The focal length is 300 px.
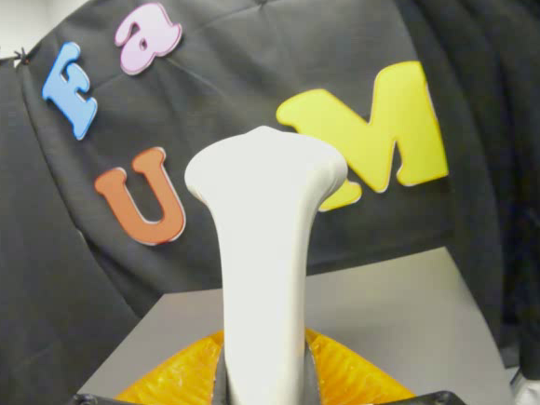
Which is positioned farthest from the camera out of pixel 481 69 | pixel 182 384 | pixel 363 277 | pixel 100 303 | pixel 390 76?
pixel 100 303

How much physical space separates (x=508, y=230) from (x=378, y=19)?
61.7 cm

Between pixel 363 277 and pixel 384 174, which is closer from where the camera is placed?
pixel 363 277

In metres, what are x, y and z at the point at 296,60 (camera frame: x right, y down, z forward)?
(0.062, -0.384, 0.628)

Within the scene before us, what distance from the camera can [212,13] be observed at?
2.034 ft

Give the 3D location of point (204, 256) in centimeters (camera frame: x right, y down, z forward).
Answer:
(-19.2, 18.0, 85.0)

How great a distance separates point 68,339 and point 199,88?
37.21 inches

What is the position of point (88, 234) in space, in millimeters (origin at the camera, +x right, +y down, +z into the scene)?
(-607, 116, 869)

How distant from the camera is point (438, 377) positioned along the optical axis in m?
0.209

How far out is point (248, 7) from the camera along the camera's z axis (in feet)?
1.974

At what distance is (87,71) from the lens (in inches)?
28.65

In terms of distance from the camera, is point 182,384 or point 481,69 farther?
point 481,69

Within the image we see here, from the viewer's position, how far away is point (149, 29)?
2.148ft

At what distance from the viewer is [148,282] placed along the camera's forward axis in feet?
2.923

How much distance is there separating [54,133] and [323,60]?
0.877 m

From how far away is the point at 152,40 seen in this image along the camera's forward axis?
0.667m

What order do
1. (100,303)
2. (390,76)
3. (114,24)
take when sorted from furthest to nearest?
(100,303)
(114,24)
(390,76)

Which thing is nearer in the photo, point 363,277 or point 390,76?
point 363,277

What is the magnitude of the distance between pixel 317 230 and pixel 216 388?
2.252 feet

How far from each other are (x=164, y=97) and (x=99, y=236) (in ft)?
1.789

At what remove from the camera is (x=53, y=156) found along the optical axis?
2.630ft

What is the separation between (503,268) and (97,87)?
1.041 metres

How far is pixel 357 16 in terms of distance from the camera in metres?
0.551
